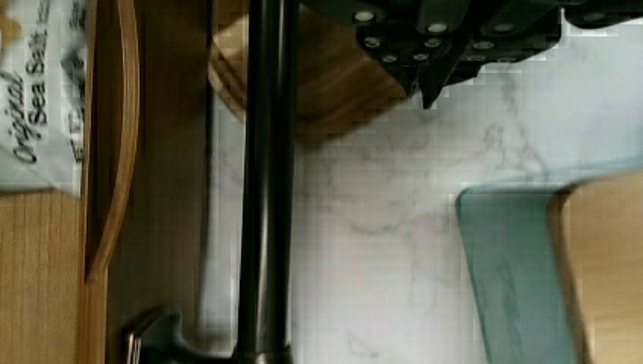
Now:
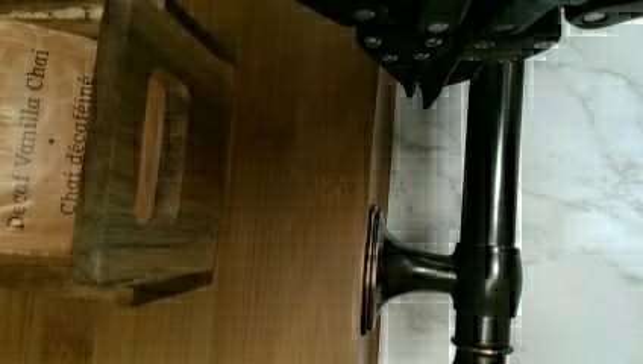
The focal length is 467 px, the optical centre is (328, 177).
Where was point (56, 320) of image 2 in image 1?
out of view
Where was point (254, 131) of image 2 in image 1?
out of view
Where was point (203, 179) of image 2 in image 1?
out of view
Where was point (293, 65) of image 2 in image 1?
out of view
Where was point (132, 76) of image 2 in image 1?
out of view
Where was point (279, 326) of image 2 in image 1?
out of view
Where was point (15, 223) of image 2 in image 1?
out of view
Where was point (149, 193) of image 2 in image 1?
out of view
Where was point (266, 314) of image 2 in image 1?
out of view
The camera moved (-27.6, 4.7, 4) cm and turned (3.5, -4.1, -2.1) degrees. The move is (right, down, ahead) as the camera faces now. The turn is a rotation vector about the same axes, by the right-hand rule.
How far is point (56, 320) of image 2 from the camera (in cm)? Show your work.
Same point in image 1: out of view, so can't triangulate
Depth by eye ≈ 16.4 cm
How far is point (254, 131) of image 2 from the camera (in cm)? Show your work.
Same point in image 1: out of view, so can't triangulate
Depth by eye ≈ 16.2 cm
